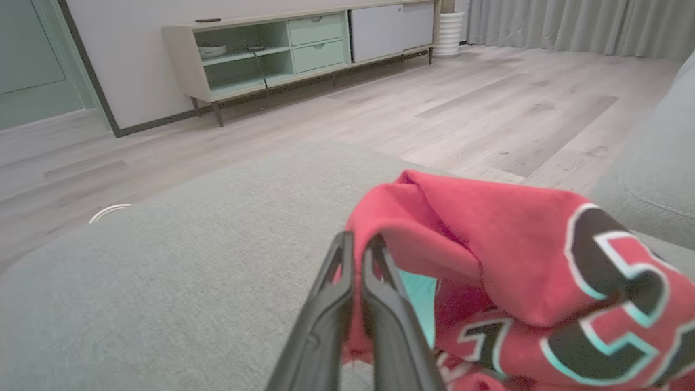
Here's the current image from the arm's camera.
Does the surface at (662, 234) or the surface at (687, 24) sit farther from the camera?
Answer:
surface at (687, 24)
Depth order question: does the surface at (3, 226) come after the surface at (166, 13) going away from the camera?
Answer:
No.
Depth reading at the surface at (364, 133), in cm? Just the number.
Answer:
161
Can you tell how far the surface at (504, 8) is from the camera, in cm? Just the number.
Answer:
330
From the camera, how far is the surface at (148, 165), in cm? Just the number.
Answer:
151
